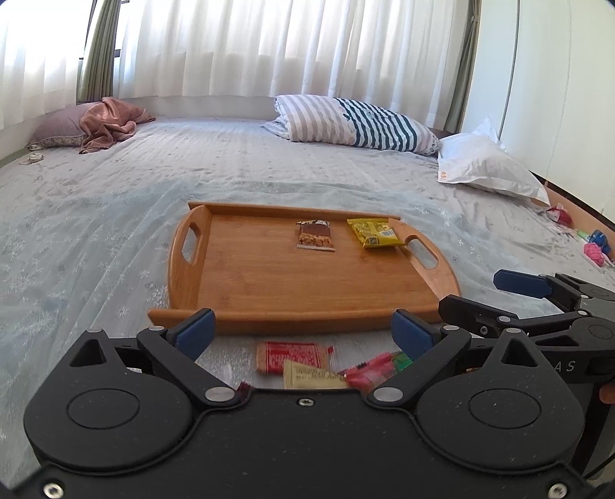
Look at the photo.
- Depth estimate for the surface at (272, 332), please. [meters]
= 0.268
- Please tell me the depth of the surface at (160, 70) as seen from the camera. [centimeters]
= 129.8
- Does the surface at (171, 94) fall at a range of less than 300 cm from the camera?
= Yes.
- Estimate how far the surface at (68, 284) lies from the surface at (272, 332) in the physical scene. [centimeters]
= 25.7
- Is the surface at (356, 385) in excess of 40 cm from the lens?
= No.
